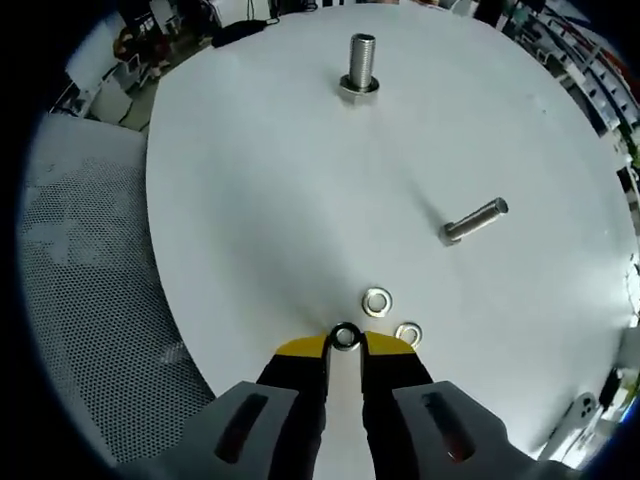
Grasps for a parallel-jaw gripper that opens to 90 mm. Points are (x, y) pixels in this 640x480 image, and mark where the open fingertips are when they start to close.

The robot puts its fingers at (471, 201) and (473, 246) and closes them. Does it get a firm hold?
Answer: Yes

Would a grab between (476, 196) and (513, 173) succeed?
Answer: No

